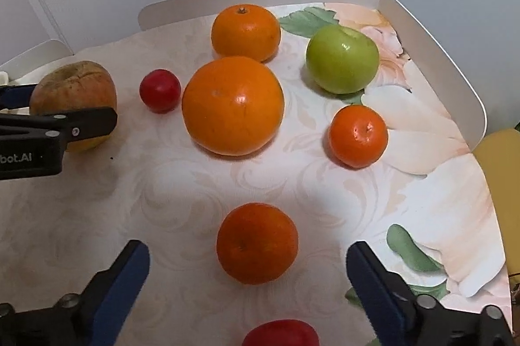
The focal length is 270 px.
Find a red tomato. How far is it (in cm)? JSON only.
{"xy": [159, 90], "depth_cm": 18.2}
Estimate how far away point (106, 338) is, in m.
0.061
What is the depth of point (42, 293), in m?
0.133
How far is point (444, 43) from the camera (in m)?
0.360
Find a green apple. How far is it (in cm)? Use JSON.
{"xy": [342, 59], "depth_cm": 15.7}
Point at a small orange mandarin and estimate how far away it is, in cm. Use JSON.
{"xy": [257, 243], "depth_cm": 11.3}
